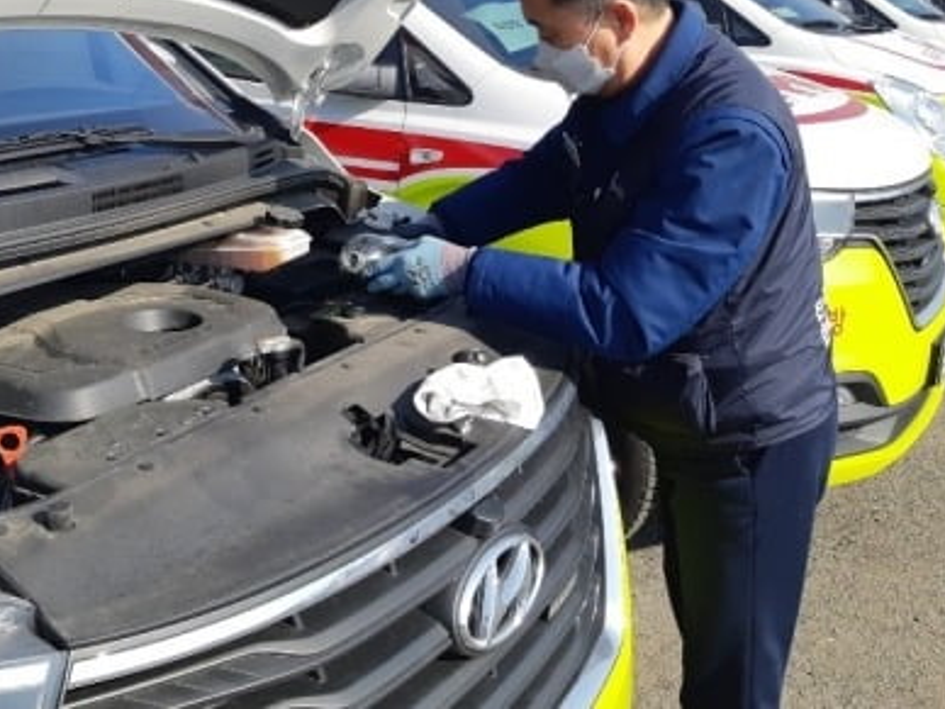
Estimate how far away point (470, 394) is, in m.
2.334
